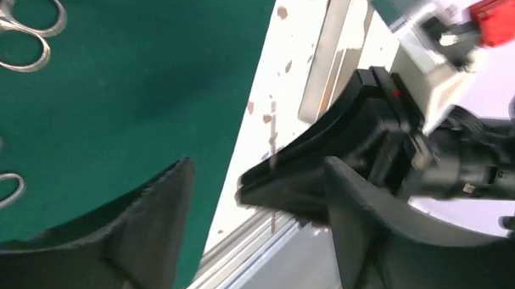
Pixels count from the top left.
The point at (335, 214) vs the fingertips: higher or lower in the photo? Lower
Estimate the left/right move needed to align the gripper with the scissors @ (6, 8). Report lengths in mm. Left: 137 mm
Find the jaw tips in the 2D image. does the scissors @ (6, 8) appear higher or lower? Higher
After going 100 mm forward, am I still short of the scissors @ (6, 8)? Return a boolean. False
